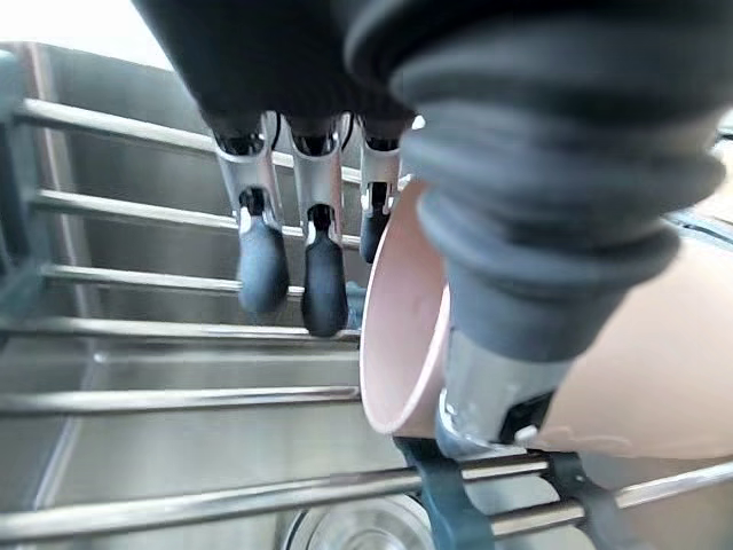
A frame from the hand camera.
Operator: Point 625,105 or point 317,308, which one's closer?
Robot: point 625,105
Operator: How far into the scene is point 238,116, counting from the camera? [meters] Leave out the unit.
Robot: 0.091
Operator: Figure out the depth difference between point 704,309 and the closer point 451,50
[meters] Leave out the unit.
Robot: 0.049
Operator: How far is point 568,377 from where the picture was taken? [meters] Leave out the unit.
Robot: 0.095
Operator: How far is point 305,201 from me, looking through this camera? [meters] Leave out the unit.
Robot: 0.134
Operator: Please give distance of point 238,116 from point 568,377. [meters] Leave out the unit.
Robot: 0.110
